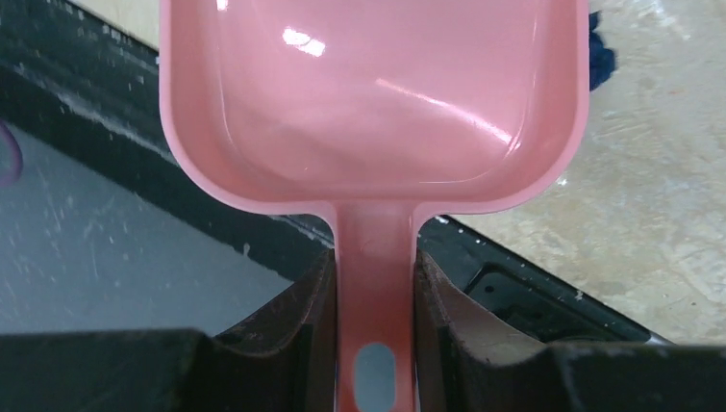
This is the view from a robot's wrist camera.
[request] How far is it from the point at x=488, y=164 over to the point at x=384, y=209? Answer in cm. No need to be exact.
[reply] Roughly 5 cm in a straight line.
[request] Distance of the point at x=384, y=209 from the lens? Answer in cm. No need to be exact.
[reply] 13 cm or so.
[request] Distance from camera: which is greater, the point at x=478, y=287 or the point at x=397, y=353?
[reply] The point at x=478, y=287, it's more distant.
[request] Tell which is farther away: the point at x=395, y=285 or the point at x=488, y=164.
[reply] The point at x=488, y=164 lies farther out.
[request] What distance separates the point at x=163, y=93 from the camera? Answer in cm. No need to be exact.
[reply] It's roughly 13 cm from the lens.
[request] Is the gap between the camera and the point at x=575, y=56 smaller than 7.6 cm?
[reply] No
